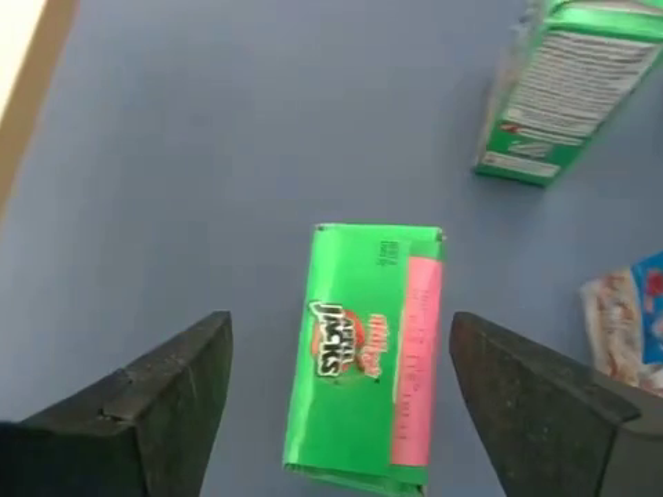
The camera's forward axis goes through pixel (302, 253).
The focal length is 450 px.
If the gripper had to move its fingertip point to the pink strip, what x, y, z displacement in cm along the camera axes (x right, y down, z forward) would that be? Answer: (1.8, 3.2, 0.5)
